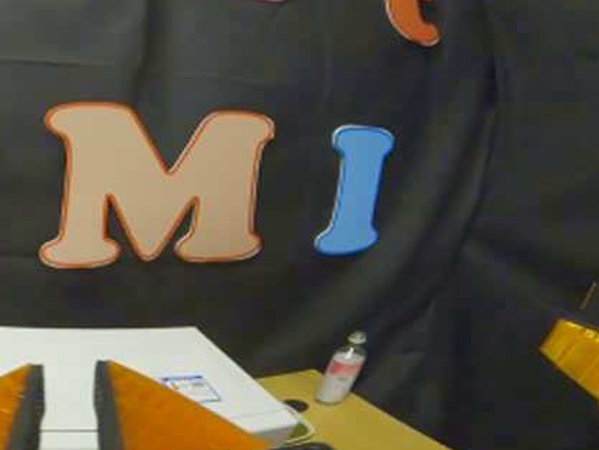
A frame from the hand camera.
Question: Looking at this photo, what's the depth of the spot at (98, 246)?
Answer: 610 millimeters or so.

Question: When you look at this photo, can you tell me which of the two, the spot at (5, 65) or the spot at (302, 253), is positioned farther away from the camera that took it?
Answer: It's the spot at (302, 253).

Question: Pick the nearer of the spot at (346, 388) and the spot at (25, 210).
Answer: The spot at (25, 210) is closer to the camera.

